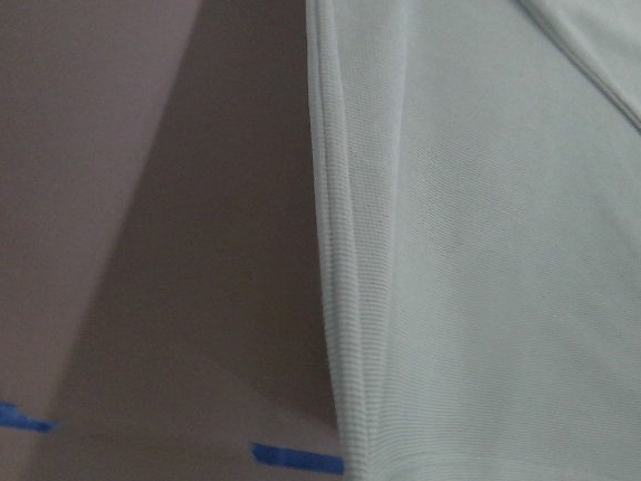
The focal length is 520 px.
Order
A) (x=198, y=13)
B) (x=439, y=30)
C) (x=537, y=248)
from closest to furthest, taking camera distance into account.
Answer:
(x=198, y=13)
(x=439, y=30)
(x=537, y=248)

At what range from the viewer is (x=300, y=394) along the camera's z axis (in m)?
0.28

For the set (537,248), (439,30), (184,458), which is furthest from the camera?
(537,248)

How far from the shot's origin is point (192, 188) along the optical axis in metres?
0.27

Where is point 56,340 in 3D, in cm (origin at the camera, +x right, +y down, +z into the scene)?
(-11.9, 4.5, 23.2)

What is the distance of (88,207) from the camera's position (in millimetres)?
243

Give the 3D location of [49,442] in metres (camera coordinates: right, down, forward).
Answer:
(-0.120, 0.089, 0.228)

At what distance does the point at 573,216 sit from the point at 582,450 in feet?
0.56

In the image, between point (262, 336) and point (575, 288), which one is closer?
point (262, 336)

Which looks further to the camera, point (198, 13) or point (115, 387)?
point (198, 13)

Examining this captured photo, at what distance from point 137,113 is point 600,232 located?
35.5 centimetres

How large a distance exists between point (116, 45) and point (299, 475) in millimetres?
241

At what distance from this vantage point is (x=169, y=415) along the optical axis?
0.819 ft

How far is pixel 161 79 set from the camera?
263 mm

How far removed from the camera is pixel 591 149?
0.42 meters

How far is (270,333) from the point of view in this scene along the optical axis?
27.8 centimetres

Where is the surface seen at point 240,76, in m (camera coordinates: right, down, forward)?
(-0.043, -0.088, 0.282)

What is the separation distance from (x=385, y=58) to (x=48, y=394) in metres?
0.26

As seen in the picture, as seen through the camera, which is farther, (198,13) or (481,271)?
(481,271)

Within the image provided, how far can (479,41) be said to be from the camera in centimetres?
36.7

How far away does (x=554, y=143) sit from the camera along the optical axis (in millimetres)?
397

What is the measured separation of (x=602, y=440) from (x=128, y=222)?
36.2 centimetres

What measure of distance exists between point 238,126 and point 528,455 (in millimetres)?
278
